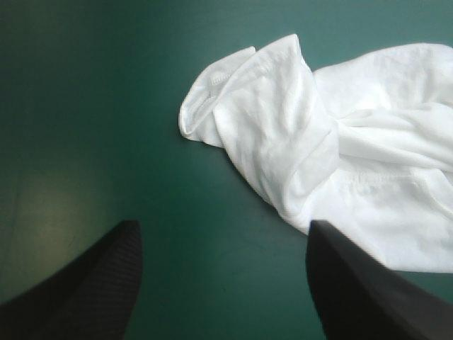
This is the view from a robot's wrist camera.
My fingers vs the white T-shirt near (345, 143): how far apart, left to right? (Unit: centimeters) Answer: right 10.8 cm
How far in front of the end effector tip, along its axis, is the white T-shirt near (345, 143)? (Unit: centimeters) Answer: about 19.3 cm
